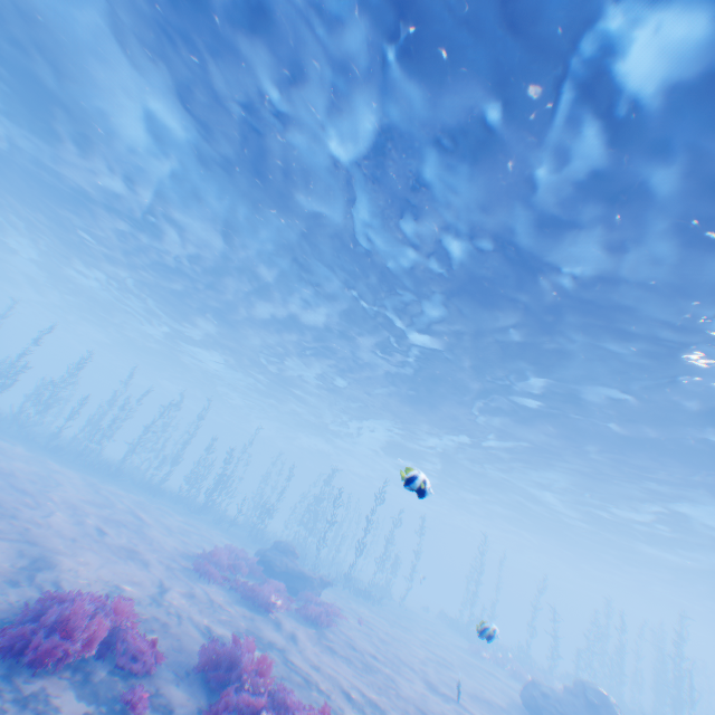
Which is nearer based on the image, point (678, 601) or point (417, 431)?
point (417, 431)

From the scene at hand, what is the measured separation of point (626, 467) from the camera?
2045 cm

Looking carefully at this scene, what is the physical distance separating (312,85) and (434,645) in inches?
1068

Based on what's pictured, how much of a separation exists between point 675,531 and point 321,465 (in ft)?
187

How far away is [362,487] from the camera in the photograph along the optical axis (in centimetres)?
7694

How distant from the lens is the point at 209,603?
10836 millimetres

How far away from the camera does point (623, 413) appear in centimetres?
1616

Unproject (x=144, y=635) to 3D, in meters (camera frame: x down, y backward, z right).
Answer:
(5.39, -6.94, -4.13)

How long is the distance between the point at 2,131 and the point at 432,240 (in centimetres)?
2117

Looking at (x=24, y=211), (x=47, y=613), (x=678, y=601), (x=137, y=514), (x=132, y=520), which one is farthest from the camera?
(x=678, y=601)

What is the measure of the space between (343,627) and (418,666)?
134 inches

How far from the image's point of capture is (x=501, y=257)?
1162cm

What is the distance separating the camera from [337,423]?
38719mm

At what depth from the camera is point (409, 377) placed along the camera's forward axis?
21.8 meters

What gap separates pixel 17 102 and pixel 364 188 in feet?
51.0

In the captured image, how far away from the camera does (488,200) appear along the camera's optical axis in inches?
399

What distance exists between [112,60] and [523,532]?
57674 millimetres

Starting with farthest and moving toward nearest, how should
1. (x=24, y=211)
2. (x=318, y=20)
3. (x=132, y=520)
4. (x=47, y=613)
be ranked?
1. (x=24, y=211)
2. (x=132, y=520)
3. (x=318, y=20)
4. (x=47, y=613)

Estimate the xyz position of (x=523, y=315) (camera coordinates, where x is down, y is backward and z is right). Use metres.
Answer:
(-1.58, -13.45, 6.24)

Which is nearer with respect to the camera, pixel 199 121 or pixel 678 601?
pixel 199 121

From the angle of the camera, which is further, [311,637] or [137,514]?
[137,514]

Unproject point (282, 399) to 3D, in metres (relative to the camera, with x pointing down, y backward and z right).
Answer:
(4.63, -39.47, -8.33)

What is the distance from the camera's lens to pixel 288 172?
40.0 ft
